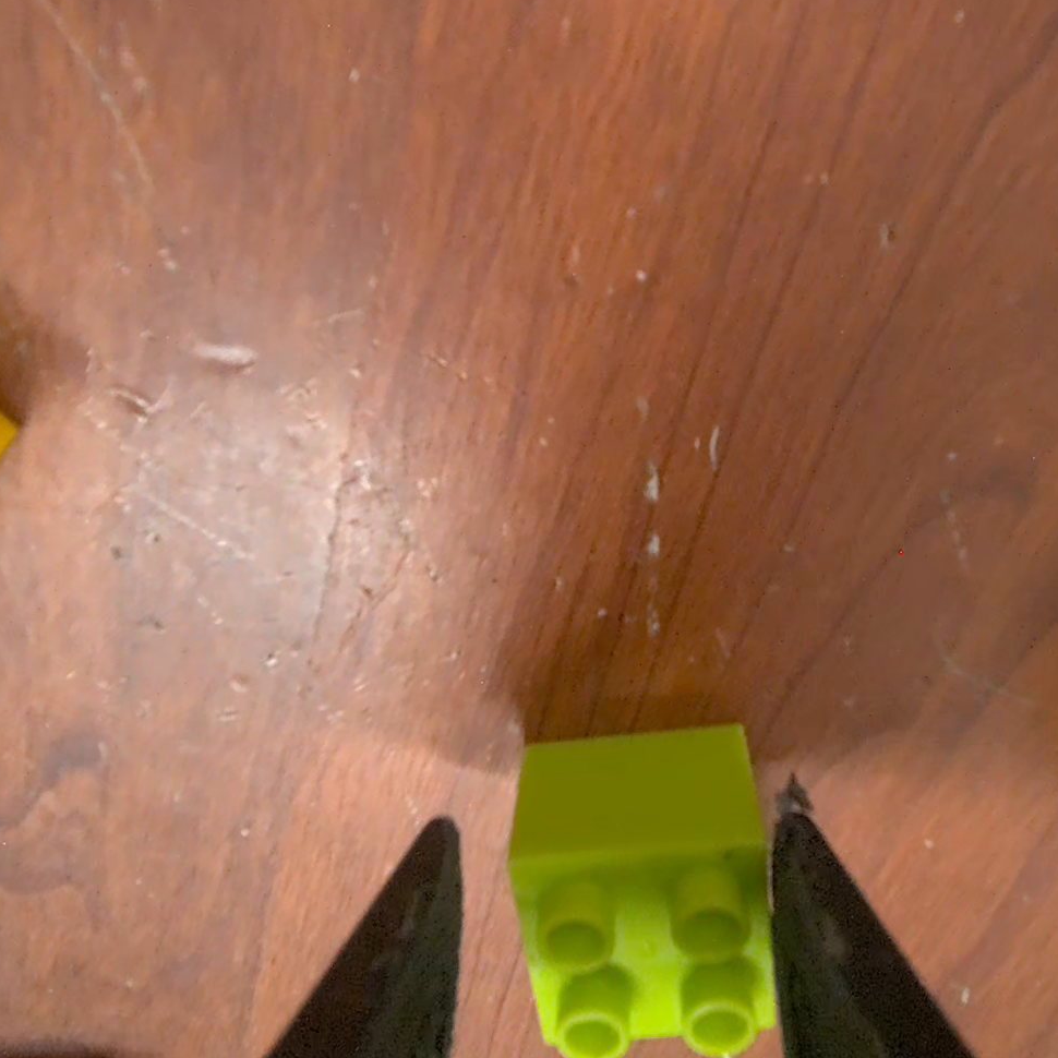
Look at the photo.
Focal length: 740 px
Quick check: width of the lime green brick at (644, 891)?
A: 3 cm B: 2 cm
A
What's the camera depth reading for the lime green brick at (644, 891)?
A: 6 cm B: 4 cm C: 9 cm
C
